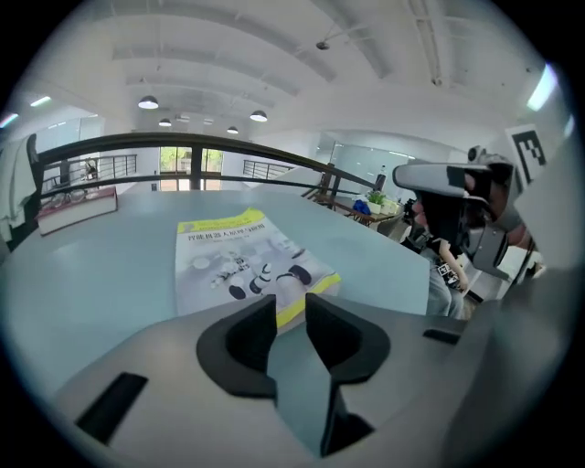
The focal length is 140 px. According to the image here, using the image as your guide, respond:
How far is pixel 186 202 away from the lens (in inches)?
15.90

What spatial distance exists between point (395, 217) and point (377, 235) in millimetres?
910

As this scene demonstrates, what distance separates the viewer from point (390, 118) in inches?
81.71

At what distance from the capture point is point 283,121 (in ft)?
14.482

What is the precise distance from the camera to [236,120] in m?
4.826

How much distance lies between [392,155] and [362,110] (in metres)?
1.976

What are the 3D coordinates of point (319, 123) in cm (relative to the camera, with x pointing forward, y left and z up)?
(344.6, -82.4, 317.7)

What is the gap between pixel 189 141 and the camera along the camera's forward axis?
55.0cm

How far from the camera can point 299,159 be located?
1035mm

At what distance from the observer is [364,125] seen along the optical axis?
257.3 cm

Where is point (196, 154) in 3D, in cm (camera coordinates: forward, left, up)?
(61.9, 52.7, 42.7)

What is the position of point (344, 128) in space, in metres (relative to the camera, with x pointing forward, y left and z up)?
(2.969, -1.363, 2.663)

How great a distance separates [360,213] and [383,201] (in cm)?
38.2

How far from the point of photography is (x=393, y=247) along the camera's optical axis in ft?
1.363

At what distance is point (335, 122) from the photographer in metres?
3.094
